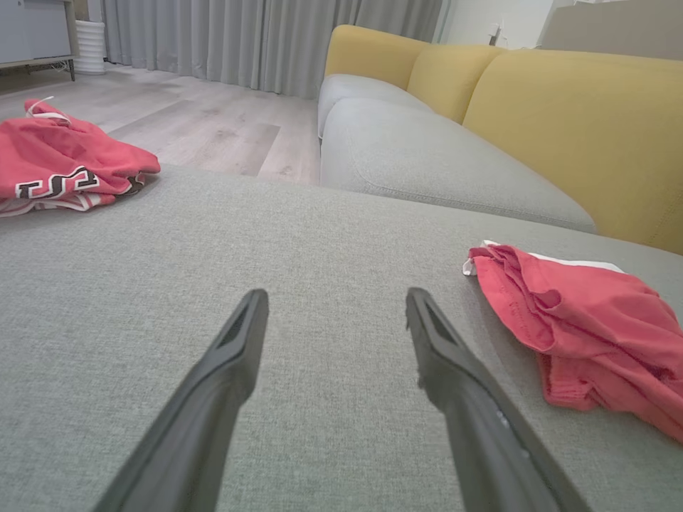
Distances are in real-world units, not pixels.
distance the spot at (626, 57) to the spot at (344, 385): 113.8 cm
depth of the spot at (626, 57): 87.2 cm
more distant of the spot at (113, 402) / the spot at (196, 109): The spot at (196, 109)
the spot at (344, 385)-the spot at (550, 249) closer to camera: The spot at (344, 385)
